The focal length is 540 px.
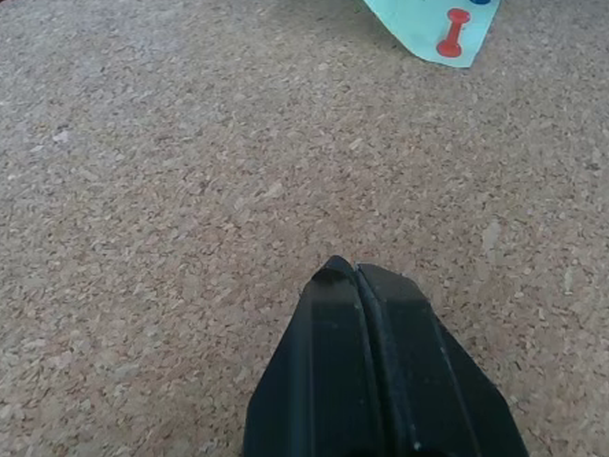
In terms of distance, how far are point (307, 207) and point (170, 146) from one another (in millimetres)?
42

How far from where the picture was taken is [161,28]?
17.9cm

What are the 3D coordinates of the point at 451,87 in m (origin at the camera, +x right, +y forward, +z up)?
(0.041, 0.150, 0.040)

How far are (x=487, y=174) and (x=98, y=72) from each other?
4.58 inches

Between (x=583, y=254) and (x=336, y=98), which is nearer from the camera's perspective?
(x=583, y=254)

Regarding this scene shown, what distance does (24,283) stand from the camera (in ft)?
0.37

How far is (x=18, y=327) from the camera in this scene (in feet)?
0.34

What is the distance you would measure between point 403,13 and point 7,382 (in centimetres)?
14.5

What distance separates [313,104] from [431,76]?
0.04 metres

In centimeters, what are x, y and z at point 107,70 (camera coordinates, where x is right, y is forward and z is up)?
(-5.9, 16.3, 4.8)

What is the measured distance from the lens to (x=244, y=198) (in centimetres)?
12.5

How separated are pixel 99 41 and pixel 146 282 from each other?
101 millimetres

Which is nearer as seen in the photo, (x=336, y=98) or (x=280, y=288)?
(x=280, y=288)

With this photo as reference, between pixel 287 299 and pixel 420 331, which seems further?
pixel 287 299

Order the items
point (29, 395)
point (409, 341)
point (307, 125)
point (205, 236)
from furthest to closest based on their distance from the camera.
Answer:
point (307, 125) > point (205, 236) > point (29, 395) > point (409, 341)

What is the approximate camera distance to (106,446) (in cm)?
8.9

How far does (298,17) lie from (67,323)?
0.408ft

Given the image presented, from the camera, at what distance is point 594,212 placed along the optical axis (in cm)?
11.8

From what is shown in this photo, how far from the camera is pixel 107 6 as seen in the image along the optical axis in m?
0.19

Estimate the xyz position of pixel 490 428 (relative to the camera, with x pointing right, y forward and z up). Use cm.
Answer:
(2.2, 6.3, -2.4)

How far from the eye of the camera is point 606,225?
115mm

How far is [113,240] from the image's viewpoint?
0.387 feet

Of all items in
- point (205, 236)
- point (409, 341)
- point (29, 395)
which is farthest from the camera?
point (205, 236)
